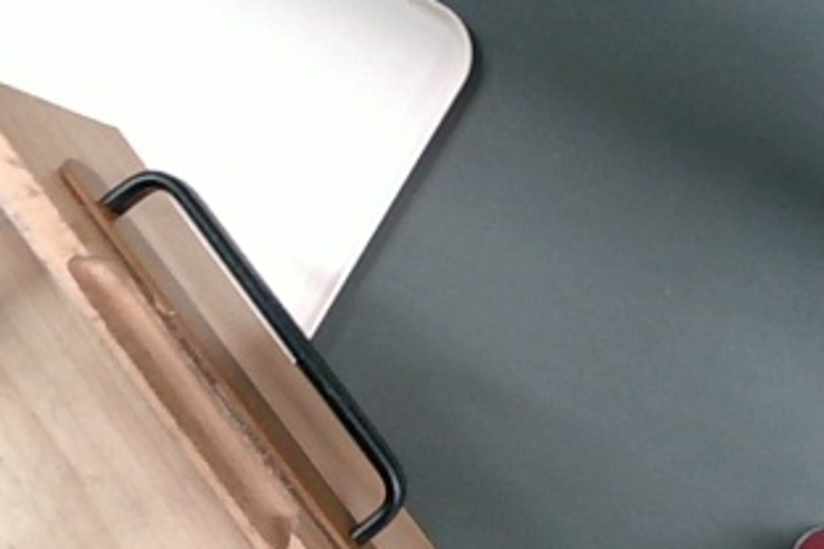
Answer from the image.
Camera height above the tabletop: 25.3 in
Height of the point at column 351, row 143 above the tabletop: 0.0 in
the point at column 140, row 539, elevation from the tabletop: 8.1 in
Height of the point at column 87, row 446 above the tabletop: 8.1 in
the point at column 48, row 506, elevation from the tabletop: 8.2 in
